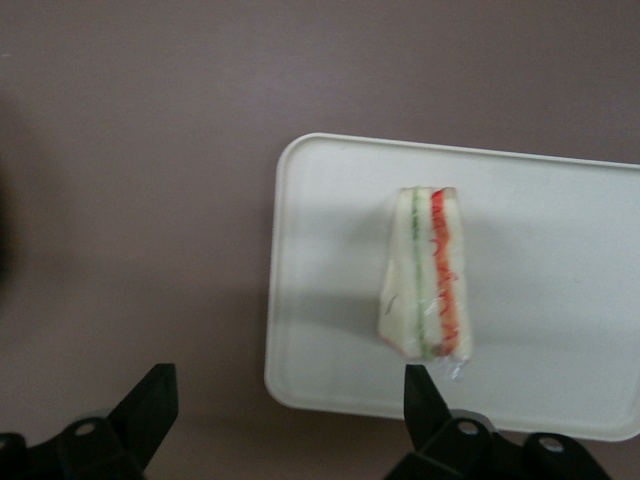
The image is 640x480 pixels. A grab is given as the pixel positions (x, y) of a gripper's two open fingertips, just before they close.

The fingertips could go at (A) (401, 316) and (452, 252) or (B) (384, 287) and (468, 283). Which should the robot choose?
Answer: B

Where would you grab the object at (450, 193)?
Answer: [[384, 274], [470, 272]]

